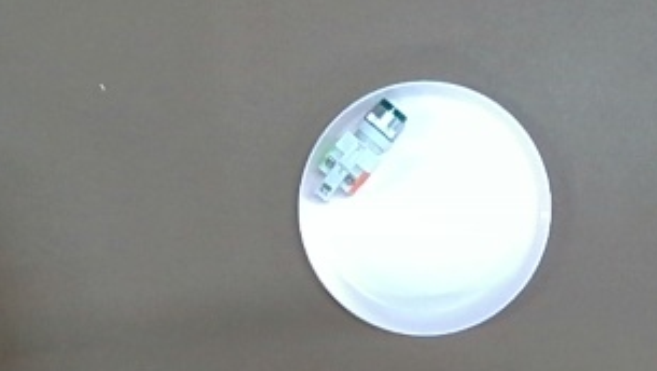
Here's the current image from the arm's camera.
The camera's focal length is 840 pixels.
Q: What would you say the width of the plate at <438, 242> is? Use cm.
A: That'd be about 19 centimeters.
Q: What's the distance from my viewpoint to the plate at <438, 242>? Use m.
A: 0.63 meters.
